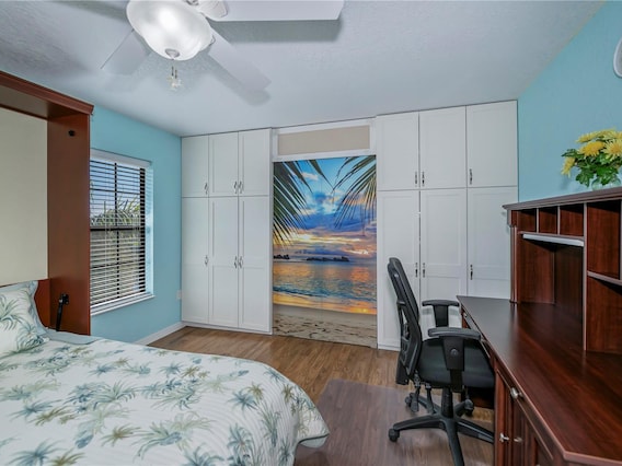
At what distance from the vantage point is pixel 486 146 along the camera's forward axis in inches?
109

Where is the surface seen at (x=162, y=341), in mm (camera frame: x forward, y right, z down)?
(3423, -1787, 1316)

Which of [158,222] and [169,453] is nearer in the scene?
[169,453]

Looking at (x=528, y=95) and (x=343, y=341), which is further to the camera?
(x=343, y=341)

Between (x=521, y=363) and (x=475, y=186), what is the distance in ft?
6.80

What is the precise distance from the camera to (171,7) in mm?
1059

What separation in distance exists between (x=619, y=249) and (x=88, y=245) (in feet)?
10.7

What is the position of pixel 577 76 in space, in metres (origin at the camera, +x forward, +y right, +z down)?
(1.73, 1.67, -0.98)

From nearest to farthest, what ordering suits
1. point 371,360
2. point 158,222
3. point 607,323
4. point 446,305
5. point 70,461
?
1. point 70,461
2. point 607,323
3. point 446,305
4. point 371,360
5. point 158,222

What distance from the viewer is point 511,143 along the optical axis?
2706 mm

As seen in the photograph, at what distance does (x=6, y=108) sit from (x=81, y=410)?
2320 millimetres

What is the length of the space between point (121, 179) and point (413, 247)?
3249 millimetres

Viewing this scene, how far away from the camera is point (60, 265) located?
2327mm

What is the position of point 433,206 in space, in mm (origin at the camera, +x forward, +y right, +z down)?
(2946, 1292, -283)

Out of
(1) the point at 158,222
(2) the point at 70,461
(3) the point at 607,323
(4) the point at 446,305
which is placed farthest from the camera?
(1) the point at 158,222

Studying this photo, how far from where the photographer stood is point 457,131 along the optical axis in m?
2.85

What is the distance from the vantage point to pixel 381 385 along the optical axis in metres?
2.45

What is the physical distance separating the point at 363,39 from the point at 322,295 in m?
2.59

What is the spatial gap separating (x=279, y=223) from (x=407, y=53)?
226cm

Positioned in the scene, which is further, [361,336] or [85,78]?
[361,336]

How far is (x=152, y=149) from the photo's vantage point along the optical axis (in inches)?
135

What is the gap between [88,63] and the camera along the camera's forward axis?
6.79 ft

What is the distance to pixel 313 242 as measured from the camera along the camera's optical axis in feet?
11.2
